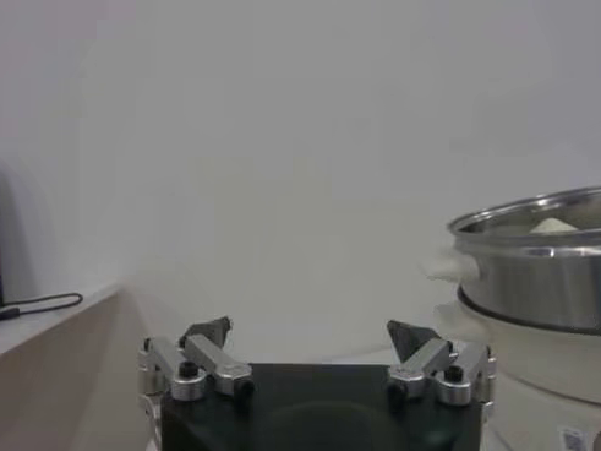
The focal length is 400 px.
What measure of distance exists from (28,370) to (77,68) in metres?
0.527

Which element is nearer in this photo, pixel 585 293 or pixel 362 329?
pixel 585 293

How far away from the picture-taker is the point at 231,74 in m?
0.660

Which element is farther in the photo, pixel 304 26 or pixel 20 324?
pixel 304 26

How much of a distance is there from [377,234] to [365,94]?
22.8 centimetres

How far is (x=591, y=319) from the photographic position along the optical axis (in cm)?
27.6

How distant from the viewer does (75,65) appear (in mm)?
667

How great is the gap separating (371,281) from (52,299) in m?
0.480

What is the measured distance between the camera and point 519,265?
1.018ft

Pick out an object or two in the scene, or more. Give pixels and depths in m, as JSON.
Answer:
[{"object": "shiny steel steamer basket", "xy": [579, 275], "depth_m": 0.277}]

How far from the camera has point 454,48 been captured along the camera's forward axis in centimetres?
64.8

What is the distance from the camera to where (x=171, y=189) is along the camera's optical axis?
2.200 ft

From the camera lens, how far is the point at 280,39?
655 millimetres

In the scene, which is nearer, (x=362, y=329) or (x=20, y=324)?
(x=20, y=324)

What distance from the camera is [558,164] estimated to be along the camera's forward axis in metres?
0.651

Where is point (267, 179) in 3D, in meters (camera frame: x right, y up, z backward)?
(-0.055, 0.076, -0.666)

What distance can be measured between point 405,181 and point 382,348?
0.908 feet

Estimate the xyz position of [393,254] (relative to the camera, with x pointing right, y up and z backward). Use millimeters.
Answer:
(153, -47, -666)
